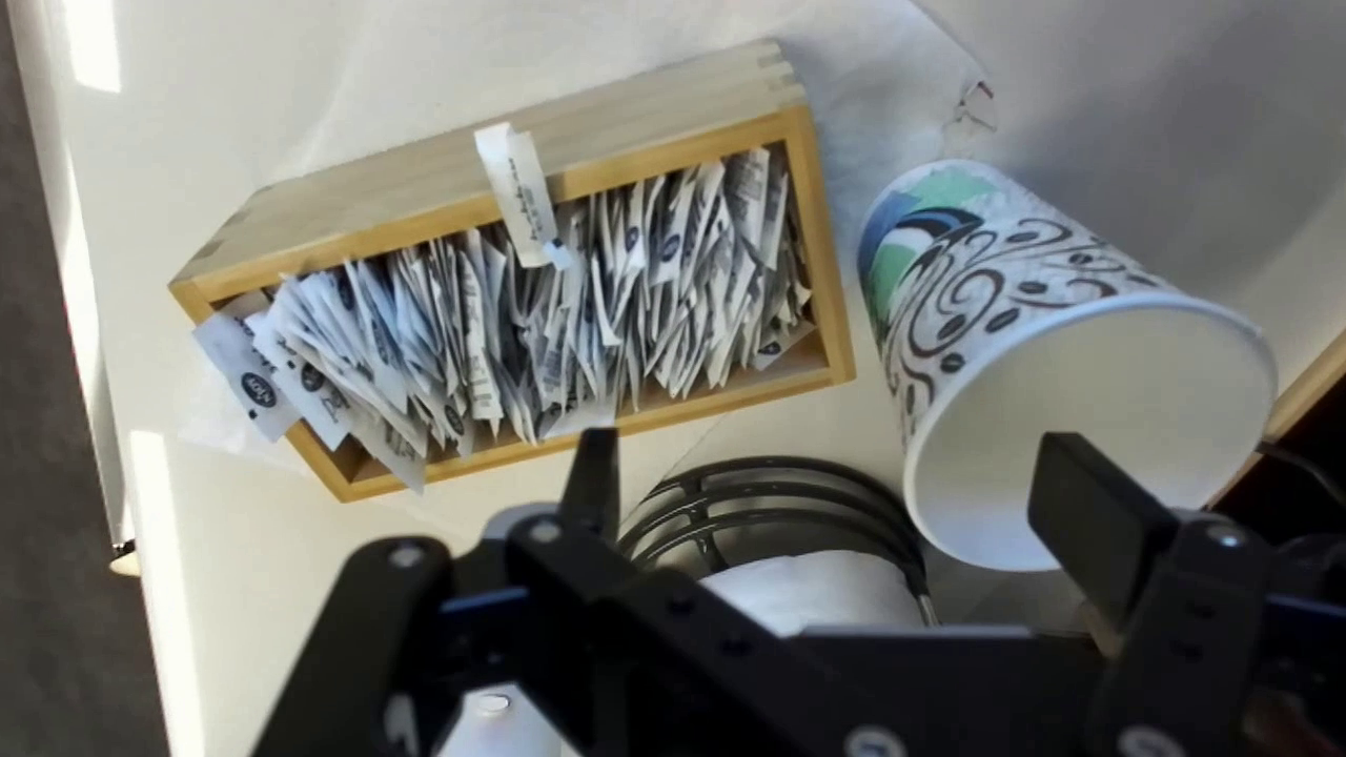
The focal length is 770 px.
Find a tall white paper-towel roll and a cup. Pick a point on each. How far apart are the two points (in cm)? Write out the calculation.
Tall white paper-towel roll: at (838, 587), depth ≈ 30.1 cm
Cup: at (1039, 340), depth ≈ 16.9 cm
Gap in the image plane ≈ 9.1 cm
Depth gap = 30.1 - 16.9 = 13.2 cm
Total distance = √(gap in the image plane² + depth gap²) = √(9.1² + 13.2²) = 16.0 cm
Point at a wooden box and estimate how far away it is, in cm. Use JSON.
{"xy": [717, 106], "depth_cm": 19.7}
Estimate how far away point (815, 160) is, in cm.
19.5
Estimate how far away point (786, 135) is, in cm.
19.0
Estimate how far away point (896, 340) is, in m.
0.21
